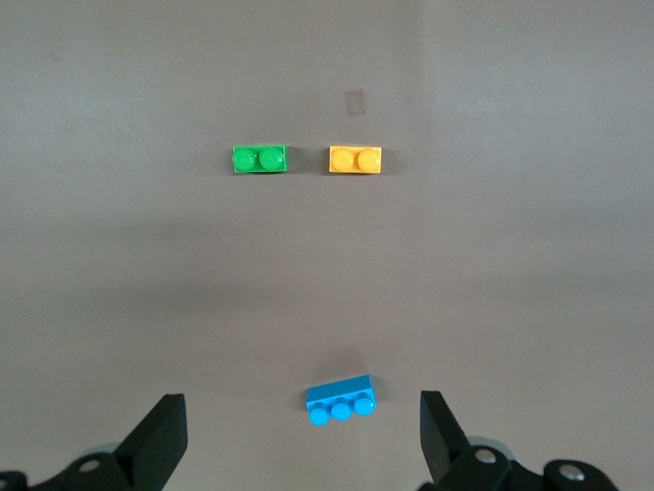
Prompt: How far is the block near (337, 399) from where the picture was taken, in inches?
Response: 21.5 in

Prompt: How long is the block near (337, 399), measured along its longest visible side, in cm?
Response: 9.4 cm

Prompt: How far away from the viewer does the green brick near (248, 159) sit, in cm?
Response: 46.5 cm

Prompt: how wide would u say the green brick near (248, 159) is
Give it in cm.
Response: 3.0 cm

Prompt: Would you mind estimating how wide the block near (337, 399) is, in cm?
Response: 5.5 cm

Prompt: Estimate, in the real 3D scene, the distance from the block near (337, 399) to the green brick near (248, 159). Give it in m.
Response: 0.340 m

